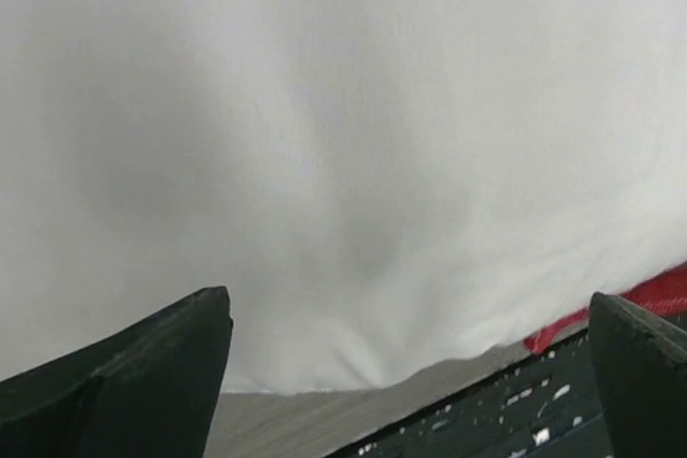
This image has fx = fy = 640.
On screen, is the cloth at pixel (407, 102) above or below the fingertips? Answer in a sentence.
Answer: In the photo, the cloth at pixel (407, 102) is above the fingertips.
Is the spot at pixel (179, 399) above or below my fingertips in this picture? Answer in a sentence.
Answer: In the picture, the spot at pixel (179, 399) is below the fingertips.
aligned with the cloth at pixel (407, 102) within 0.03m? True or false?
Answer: True.
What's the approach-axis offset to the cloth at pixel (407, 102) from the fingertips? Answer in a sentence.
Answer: The approach-axis offset between the TCP and the cloth at pixel (407, 102) is 5.7cm.
